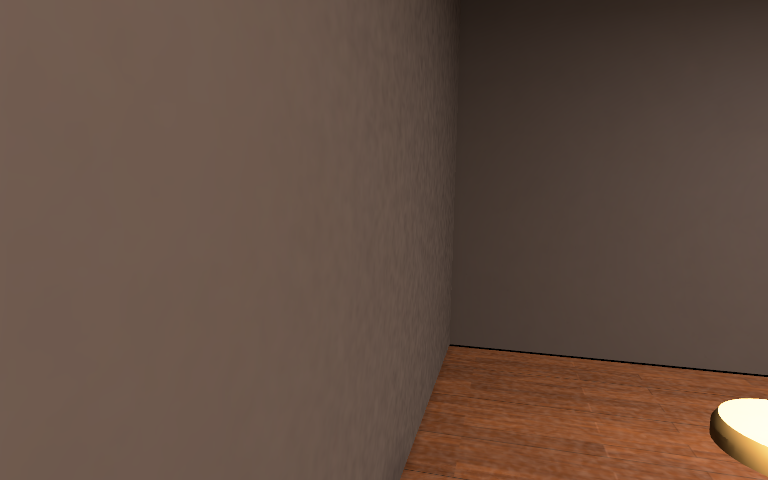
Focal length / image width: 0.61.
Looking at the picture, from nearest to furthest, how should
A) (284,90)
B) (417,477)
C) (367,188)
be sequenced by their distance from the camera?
(284,90) < (367,188) < (417,477)

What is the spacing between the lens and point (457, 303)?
4.16 meters

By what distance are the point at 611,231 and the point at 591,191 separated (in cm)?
35.5

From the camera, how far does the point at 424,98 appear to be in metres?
2.43

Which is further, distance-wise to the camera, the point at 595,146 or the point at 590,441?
the point at 595,146

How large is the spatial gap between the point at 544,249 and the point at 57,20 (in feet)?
12.62

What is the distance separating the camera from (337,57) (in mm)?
1199

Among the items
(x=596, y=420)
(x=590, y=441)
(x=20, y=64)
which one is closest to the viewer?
(x=20, y=64)

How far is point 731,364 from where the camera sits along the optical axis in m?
3.67

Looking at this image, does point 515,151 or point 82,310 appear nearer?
point 82,310

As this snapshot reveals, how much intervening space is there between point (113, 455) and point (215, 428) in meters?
0.21

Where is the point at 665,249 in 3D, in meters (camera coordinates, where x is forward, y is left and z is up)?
(3.706, -2.187, -0.074)

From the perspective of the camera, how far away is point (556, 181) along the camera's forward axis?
385.2 centimetres

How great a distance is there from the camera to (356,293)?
56.88 inches

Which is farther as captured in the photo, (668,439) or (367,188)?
(668,439)

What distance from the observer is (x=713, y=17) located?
11.386ft

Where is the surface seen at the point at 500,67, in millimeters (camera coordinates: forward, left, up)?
(3868, -945, 1399)

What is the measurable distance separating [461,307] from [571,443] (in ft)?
5.50

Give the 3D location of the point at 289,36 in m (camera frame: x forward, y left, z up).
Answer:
(0.937, 0.186, 0.400)

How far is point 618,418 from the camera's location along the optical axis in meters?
2.89

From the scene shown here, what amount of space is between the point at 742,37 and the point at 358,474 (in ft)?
12.96

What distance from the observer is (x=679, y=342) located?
12.301 ft

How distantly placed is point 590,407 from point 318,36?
9.429 feet
